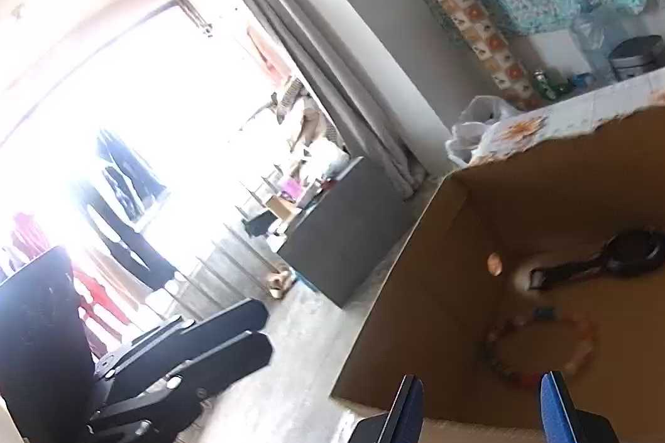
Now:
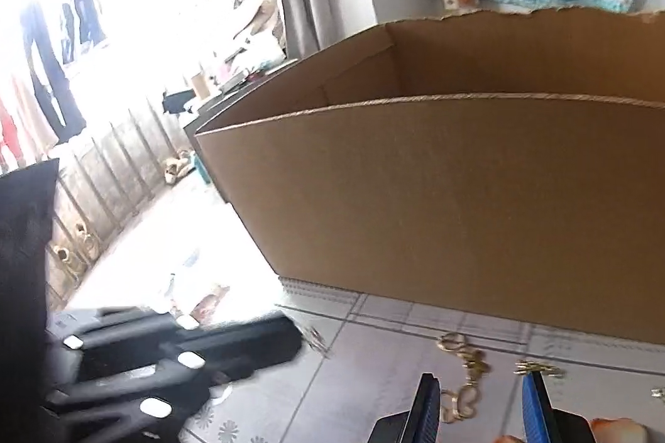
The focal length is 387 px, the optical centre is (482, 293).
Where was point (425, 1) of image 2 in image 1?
[456, 56]
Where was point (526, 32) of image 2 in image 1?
[597, 151]
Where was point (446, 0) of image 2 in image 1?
[477, 52]
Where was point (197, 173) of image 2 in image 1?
[301, 283]
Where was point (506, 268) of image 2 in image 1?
out of view
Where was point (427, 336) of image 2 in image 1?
out of view
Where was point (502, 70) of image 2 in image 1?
[588, 191]
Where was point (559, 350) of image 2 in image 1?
out of view
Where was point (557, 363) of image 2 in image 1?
out of view
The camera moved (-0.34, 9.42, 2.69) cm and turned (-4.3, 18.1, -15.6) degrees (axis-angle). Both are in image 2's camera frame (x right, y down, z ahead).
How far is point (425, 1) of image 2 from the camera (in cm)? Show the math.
Same point in image 1: (456, 56)
Lens distortion: too large to triangulate
Depth by eye ~ 161.9 cm
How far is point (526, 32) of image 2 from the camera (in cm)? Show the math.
Same point in image 1: (597, 151)
Lens distortion: too large to triangulate
Depth by eye ~ 25.7 cm
